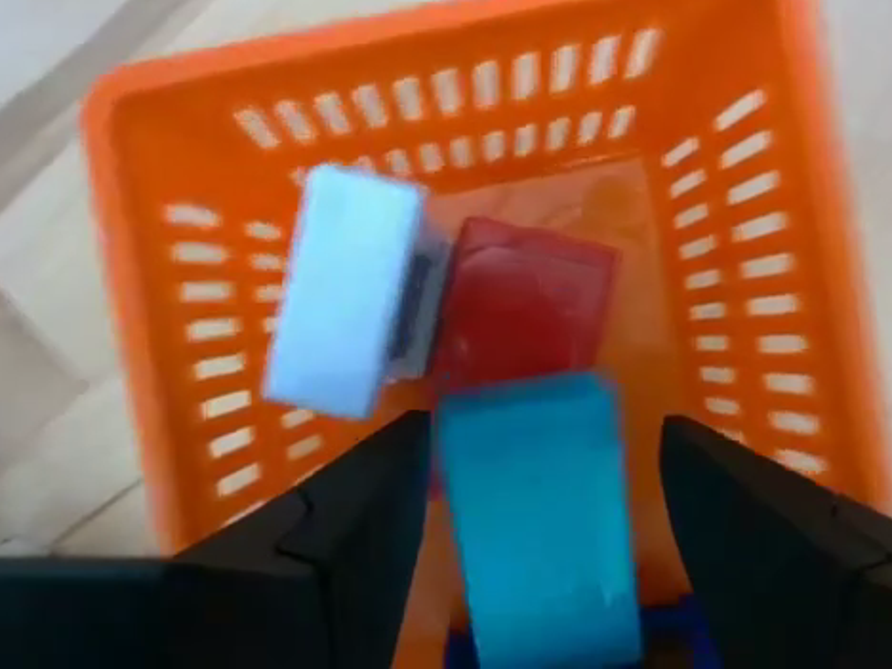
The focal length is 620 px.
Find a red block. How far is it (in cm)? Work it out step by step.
Pixel: (525, 307)
Edges: (444, 300), (603, 332)
Size in pixels = sqrt((603 - 444)^2 + (332 - 300)^2) = 162 px
Physical size: about 3.2 cm
Depth = focal length * physical size / size in pixels = 620 * 3.2 / 162 = 12.2 cm
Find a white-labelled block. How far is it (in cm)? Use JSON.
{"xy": [347, 288], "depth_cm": 8.7}
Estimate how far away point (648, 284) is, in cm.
14.8
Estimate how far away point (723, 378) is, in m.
0.132
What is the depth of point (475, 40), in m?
0.092
